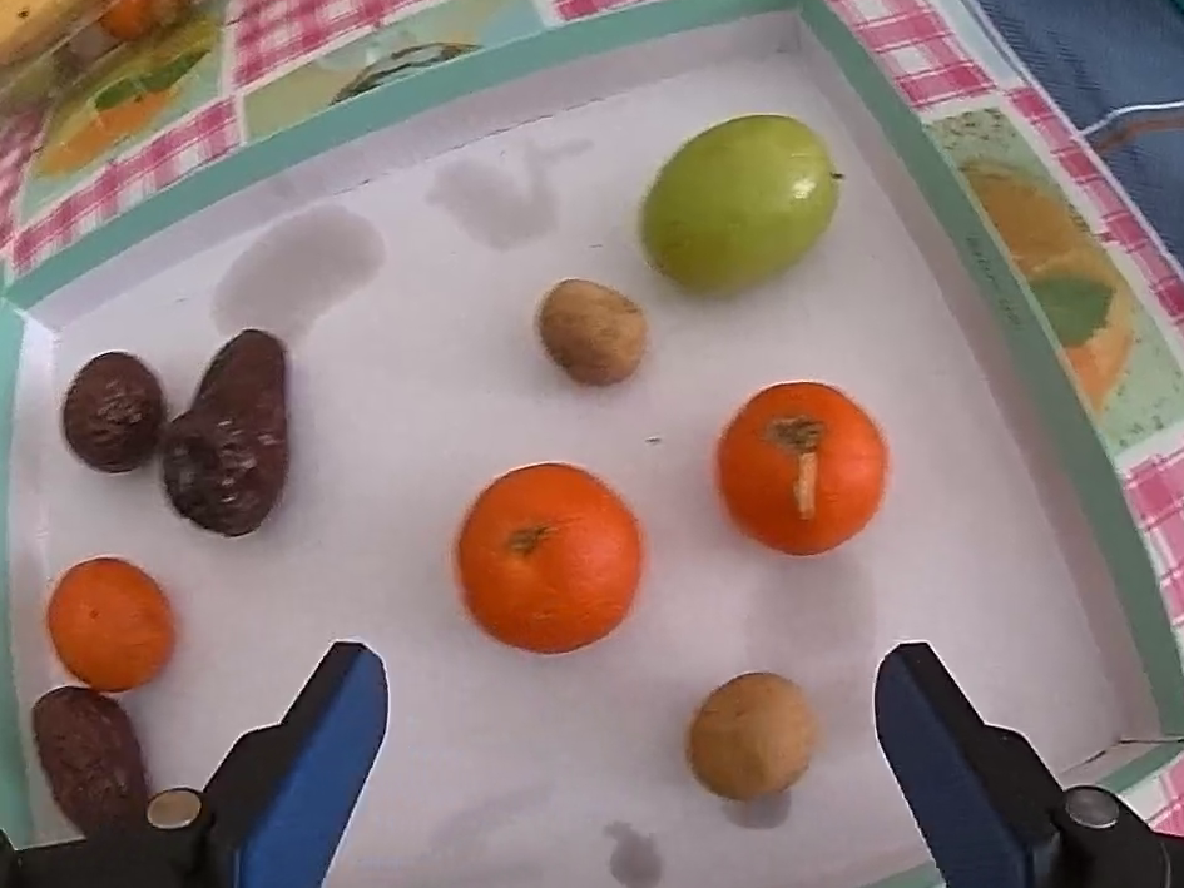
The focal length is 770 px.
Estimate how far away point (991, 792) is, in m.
0.07
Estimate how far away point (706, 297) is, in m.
0.19
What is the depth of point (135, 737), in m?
0.17
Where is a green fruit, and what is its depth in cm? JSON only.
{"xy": [751, 192], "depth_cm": 16.5}
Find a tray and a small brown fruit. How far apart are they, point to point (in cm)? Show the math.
Tray: at (535, 842), depth ≈ 15.5 cm
Small brown fruit: at (590, 328), depth ≈ 17.1 cm
Gap in the image plane ≈ 11.5 cm
Depth gap = 17.1 - 15.5 = 1.6 cm
Distance = √(gap in the image plane² + depth gap²) = √(11.5² + 1.6²) = 11.6 cm
